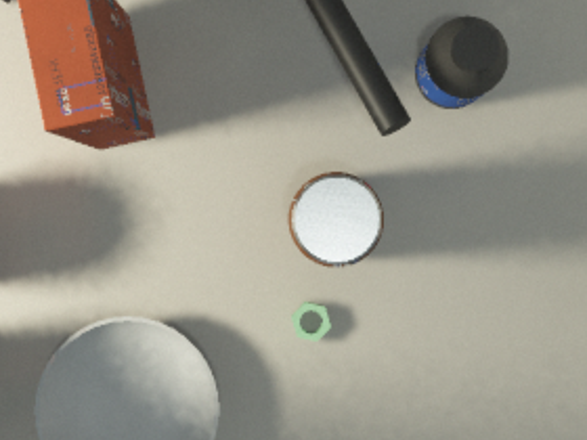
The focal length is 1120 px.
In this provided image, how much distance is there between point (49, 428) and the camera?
80.8 centimetres

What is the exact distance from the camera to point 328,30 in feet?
2.369

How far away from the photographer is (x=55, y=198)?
83.2 cm

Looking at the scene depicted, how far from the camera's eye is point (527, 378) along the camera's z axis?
0.829 metres

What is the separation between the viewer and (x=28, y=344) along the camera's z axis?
832mm

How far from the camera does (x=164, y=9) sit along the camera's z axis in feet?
2.726
